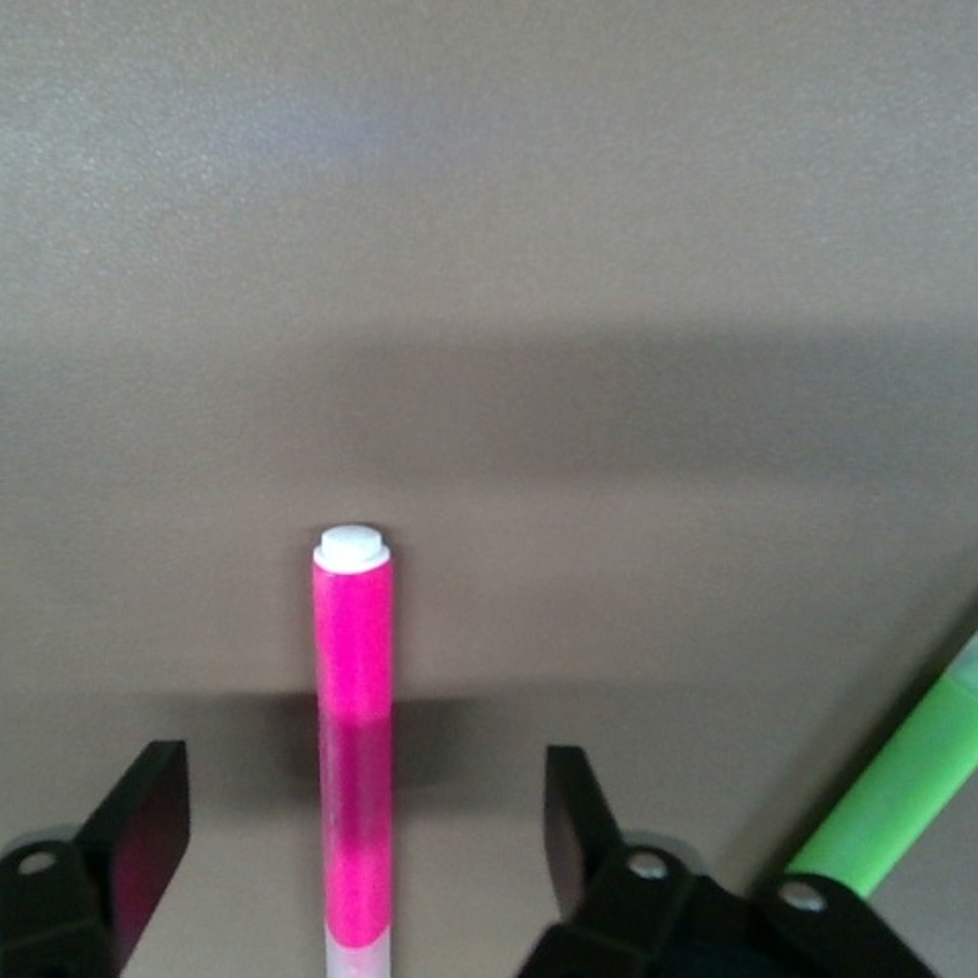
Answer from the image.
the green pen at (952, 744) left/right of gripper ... right
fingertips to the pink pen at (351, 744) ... 1 centimetre
